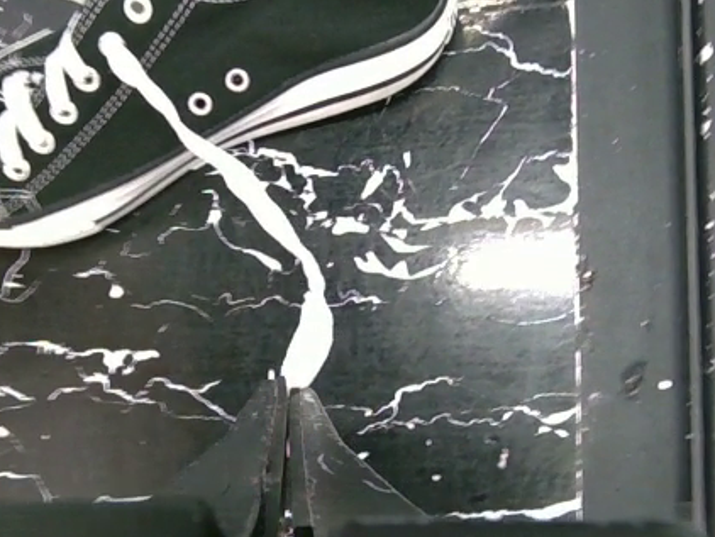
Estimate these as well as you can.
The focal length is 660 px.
The estimated depth of the spot at pixel (97, 195) from the camera is 11 in.
The distance separating the spot at pixel (97, 195) and the spot at pixel (329, 75) is roughly 4 in.
The spot at pixel (329, 75) sits 10 in from the camera.
The distance from the camera to the spot at pixel (39, 119) is 10 in.
Checking the spot at pixel (336, 256) against the spot at pixel (205, 480), the one with less depth is the spot at pixel (205, 480).
The camera's distance to the spot at pixel (43, 256) comes out to 12 in.
The range from the camera to the spot at pixel (199, 282) is 11 in.
As the crow flies, the spot at pixel (39, 119) to the spot at pixel (205, 480) is 9 in.
